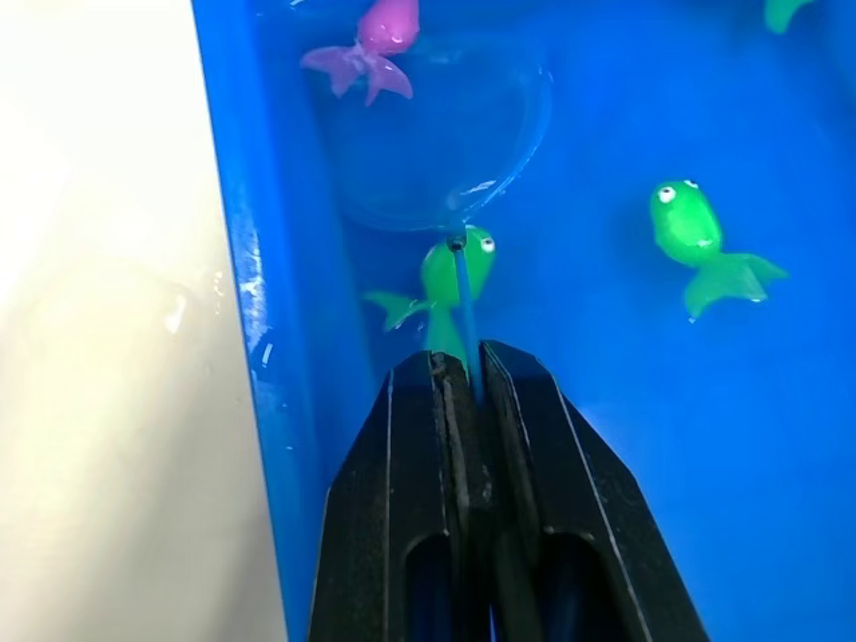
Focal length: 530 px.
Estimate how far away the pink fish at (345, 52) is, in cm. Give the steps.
Physical size ≈ 2.8 cm
Edge pixels: (308, 52), (401, 52)
Size in pixels = 401 − 308 = 93 px
Distance = focal length × physical size / size in pixels = 530 × 2.8 / 93 = 16.0 cm
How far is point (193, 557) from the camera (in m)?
0.15
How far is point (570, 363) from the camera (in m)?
0.14
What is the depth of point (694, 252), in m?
0.14
